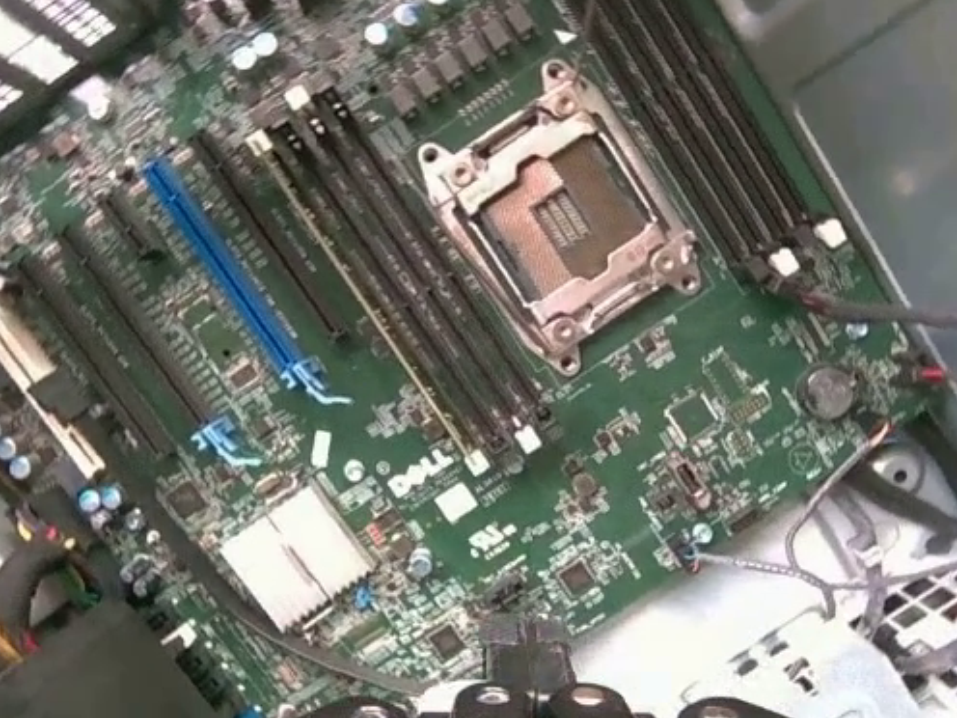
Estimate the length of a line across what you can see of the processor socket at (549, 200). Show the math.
Real span ≈ 8.3 cm
Edges: (500, 126), (623, 311)
Span in the image = √((623 − 500)² + (311 − 126)²) = 222 px
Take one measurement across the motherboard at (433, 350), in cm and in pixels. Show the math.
Real span ≈ 28.9 cm
Edges: (175, 3), (624, 607)
Span in the image = √((624 − 175)² + (607 − 3)²) = 753 px
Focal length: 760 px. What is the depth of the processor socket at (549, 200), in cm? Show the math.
Distance = focal length × real span ÷ span in the image = 760 × 8.3 ÷ 222 = 28.4 cm
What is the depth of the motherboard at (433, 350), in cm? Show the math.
Distance = focal length × real span ÷ span in the image = 760 × 28.9 ÷ 753 = 29.2 cm
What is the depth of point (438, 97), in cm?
28.3
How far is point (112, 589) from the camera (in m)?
0.284
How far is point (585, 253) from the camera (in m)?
0.289
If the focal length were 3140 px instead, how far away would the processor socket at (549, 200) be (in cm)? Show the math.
Distance = focal length × real span ÷ span in the image = 3140 × 8.3 ÷ 222 = 117.4 cm
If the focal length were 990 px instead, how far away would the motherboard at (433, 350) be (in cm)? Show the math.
Distance = focal length × real span ÷ span in the image = 990 × 28.9 ÷ 753 = 38.0 cm
